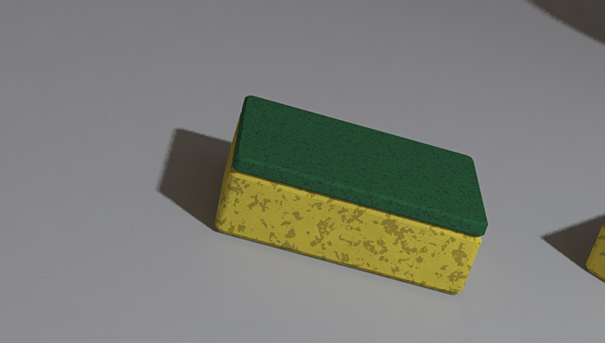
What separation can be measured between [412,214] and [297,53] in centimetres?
22.5

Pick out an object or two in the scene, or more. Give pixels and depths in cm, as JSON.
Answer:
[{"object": "sponge", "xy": [352, 196], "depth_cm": 47.5}]

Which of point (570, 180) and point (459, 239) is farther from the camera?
point (570, 180)

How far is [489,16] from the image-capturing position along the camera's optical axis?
2.799 ft

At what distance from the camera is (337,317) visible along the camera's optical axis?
1.488 feet

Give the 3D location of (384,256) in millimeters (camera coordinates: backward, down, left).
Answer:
(-485, 31, -30)

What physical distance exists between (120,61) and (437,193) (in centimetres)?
18.6

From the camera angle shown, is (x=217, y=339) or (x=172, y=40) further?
(x=172, y=40)

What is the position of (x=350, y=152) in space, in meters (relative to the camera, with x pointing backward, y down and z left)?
(-0.503, -0.007, -0.018)

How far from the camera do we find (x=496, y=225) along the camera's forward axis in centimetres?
56.1

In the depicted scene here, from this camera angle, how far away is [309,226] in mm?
481

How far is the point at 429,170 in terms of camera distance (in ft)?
1.670

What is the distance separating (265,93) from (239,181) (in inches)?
6.03

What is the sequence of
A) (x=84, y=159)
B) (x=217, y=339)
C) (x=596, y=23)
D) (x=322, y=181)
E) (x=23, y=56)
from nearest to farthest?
(x=217, y=339)
(x=322, y=181)
(x=84, y=159)
(x=23, y=56)
(x=596, y=23)

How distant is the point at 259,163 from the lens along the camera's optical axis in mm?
471

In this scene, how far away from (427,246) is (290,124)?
7.4 cm

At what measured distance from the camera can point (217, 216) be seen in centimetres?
48.2

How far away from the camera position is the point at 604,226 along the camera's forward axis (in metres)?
0.537
